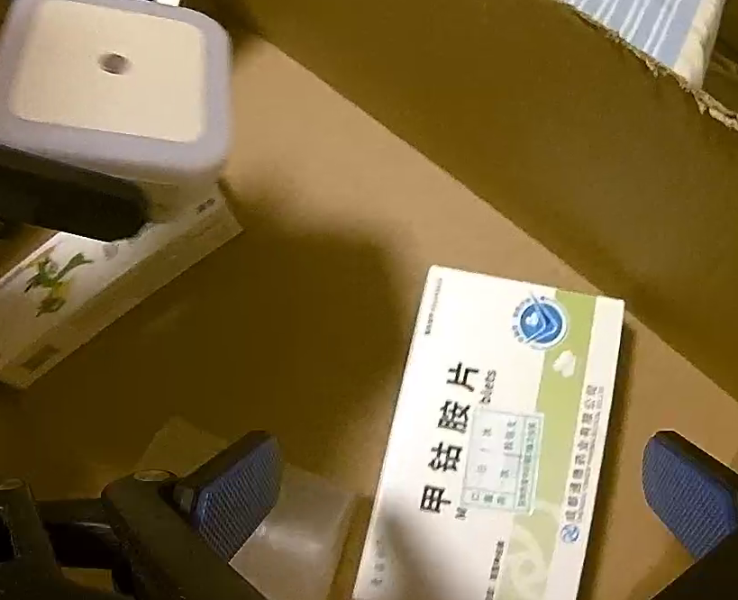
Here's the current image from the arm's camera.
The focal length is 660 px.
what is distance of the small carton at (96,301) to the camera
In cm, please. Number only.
25.2

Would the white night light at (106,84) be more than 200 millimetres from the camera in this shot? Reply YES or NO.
NO

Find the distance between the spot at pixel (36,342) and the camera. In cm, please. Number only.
24.6

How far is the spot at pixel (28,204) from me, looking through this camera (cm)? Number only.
12.8

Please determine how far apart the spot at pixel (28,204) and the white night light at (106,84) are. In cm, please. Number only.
3.6

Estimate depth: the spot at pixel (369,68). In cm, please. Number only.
25.1

